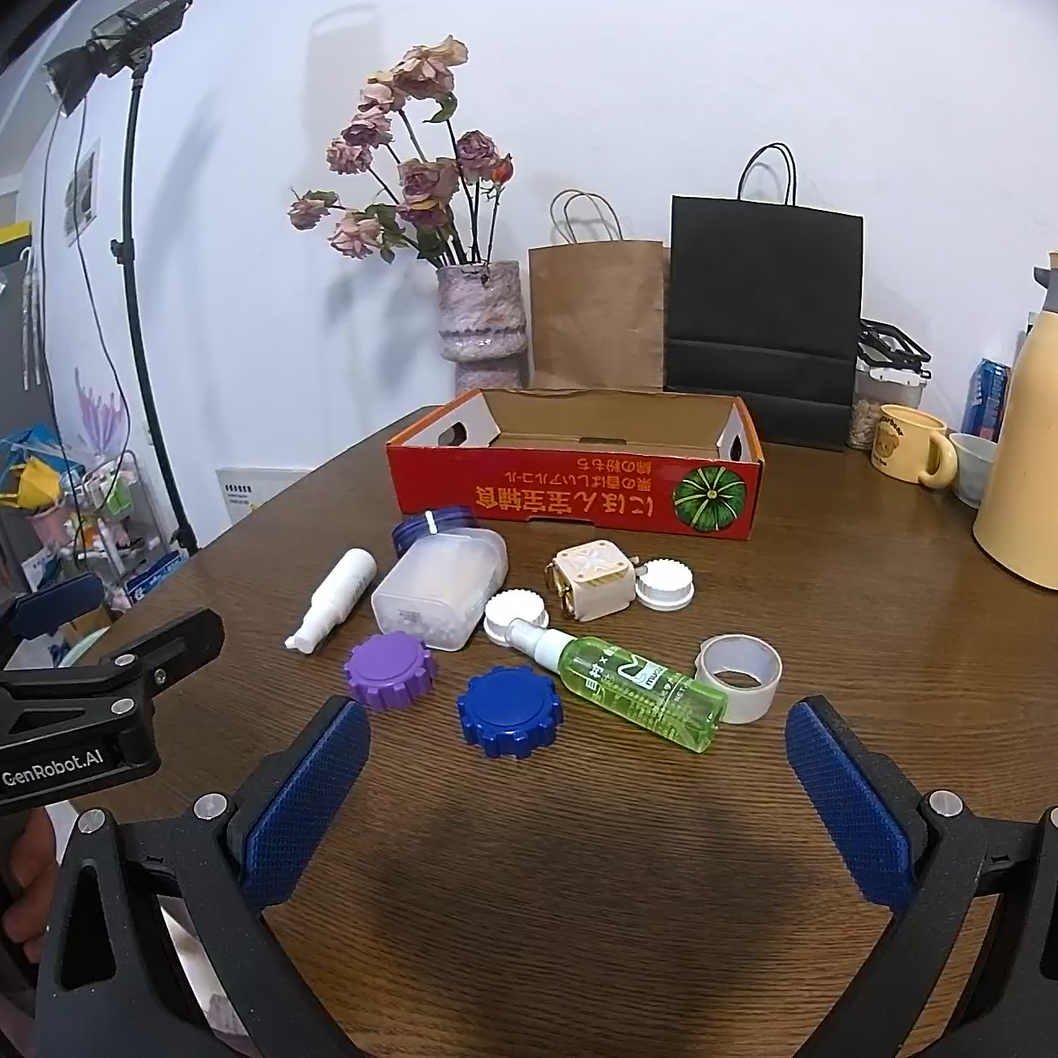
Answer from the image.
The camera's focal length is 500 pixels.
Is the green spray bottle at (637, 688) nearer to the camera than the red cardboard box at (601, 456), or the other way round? the green spray bottle
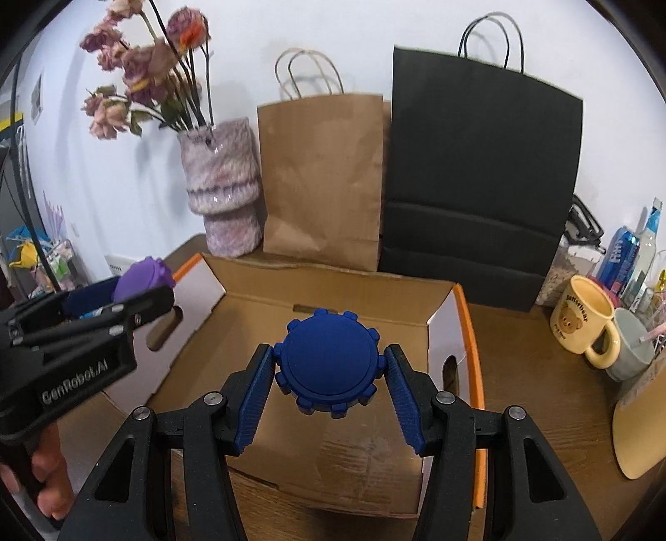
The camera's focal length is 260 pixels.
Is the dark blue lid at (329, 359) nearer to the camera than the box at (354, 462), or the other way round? the dark blue lid
